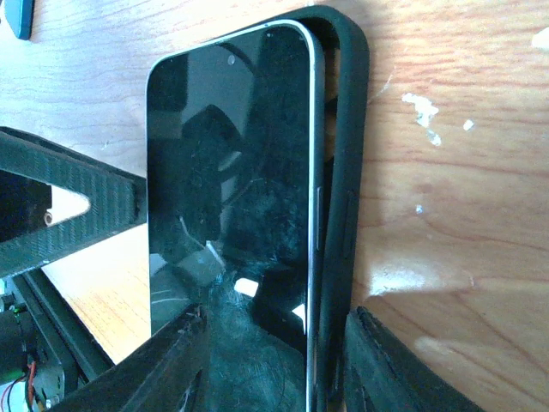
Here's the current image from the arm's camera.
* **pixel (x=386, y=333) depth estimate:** 77mm
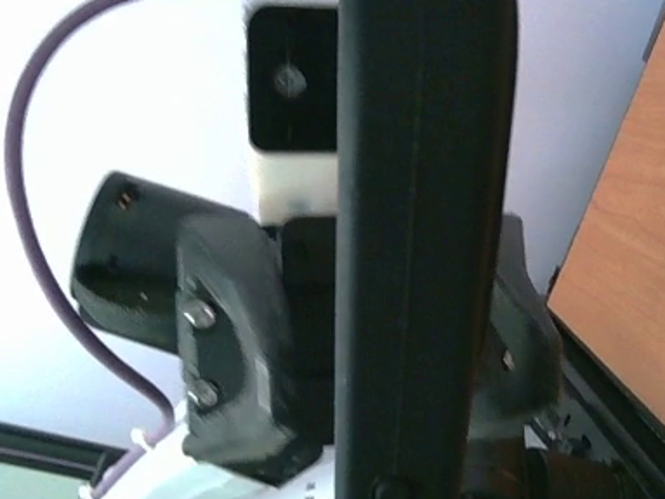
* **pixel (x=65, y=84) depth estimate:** 633mm
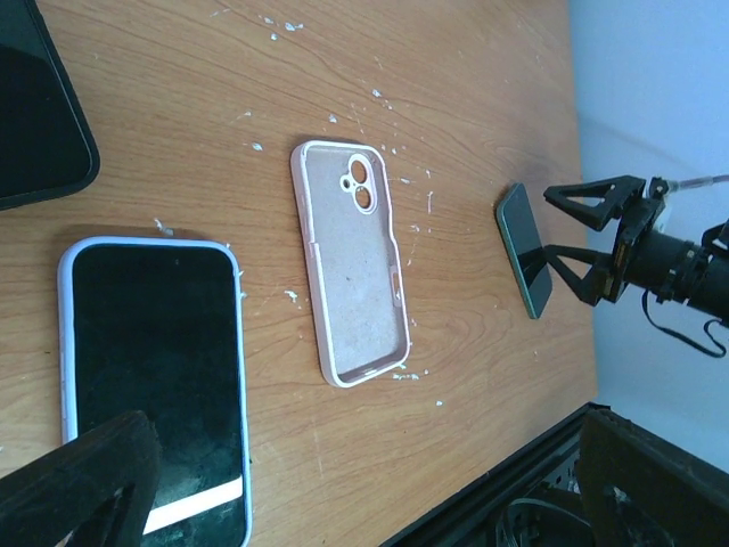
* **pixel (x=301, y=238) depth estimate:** 268mm
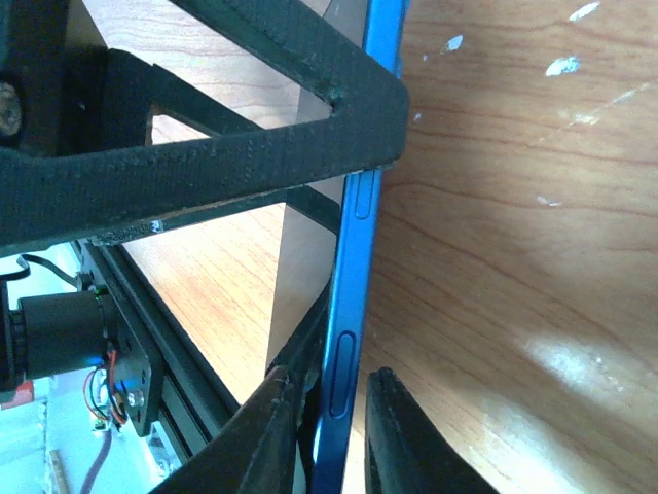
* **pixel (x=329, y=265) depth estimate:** 150mm
